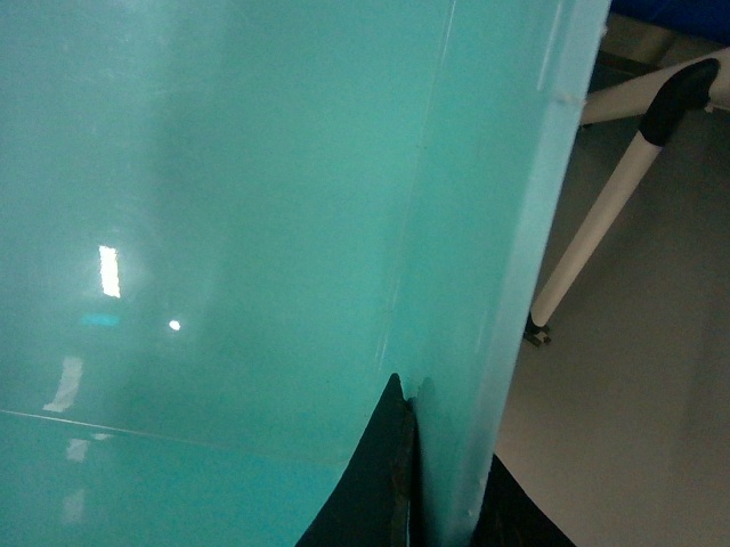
Question: For this image, is the camera closer to the spot at pixel (x=412, y=58) or not, when compared with the spot at pixel (x=316, y=439)? Write 1 for yes and 0 for no.
Answer: 1

Question: From where the camera stands, is the spot at pixel (x=549, y=318) or the spot at pixel (x=321, y=407) closer?
Answer: spot at pixel (x=321, y=407)

Question: Tell me how far into the scene the spot at pixel (x=496, y=519) sits, measured from the camera. Give it in cm. Leave out the unit.
Answer: 6.3

